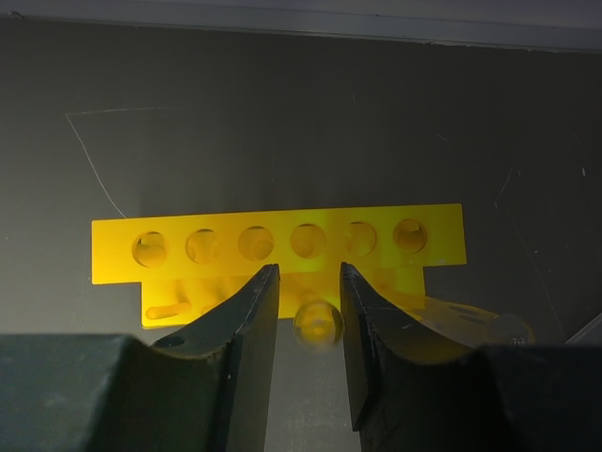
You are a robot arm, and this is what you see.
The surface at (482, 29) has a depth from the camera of 35 cm.
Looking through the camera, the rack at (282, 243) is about 22 cm away.
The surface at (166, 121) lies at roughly 32 cm from the camera.
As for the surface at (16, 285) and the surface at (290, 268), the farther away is the surface at (16, 285).
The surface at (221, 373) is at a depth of 6 cm.
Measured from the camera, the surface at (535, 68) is 35 cm away.
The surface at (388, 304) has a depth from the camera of 10 cm.
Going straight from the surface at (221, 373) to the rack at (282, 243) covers 16 cm.
